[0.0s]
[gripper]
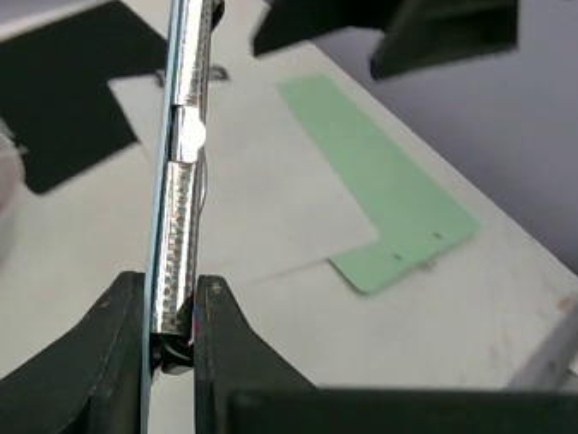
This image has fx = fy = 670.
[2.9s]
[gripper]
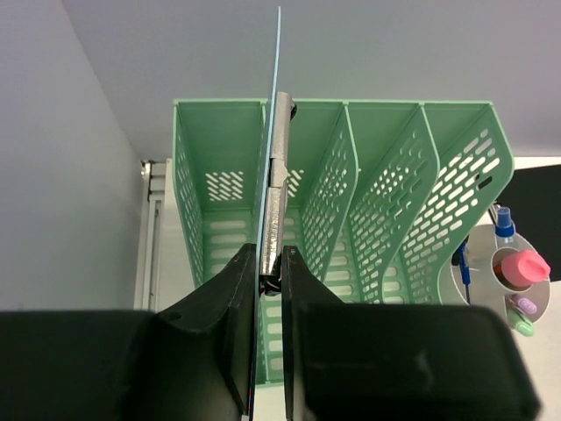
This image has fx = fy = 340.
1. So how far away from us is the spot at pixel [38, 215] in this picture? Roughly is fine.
~29 cm
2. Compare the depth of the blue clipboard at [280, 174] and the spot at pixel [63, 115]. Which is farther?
the spot at pixel [63, 115]
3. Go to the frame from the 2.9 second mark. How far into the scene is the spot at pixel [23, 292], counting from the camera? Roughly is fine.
~27 cm
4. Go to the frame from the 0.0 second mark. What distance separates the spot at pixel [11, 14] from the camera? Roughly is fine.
~79 cm
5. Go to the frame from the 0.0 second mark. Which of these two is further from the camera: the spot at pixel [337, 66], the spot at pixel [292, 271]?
the spot at pixel [337, 66]
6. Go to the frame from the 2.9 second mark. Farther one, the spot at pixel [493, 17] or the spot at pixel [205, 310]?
the spot at pixel [493, 17]
